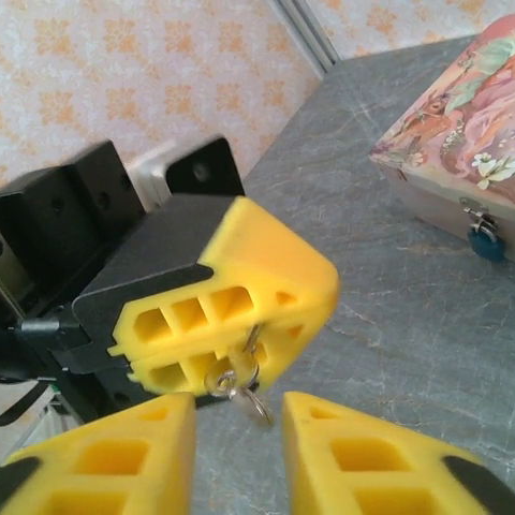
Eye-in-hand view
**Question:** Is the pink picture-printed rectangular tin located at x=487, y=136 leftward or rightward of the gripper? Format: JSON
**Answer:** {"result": "right"}

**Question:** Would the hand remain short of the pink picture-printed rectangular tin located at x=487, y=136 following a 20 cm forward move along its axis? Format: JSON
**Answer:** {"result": true}

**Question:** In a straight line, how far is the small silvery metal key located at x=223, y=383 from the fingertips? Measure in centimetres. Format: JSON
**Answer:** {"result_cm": 3.0}

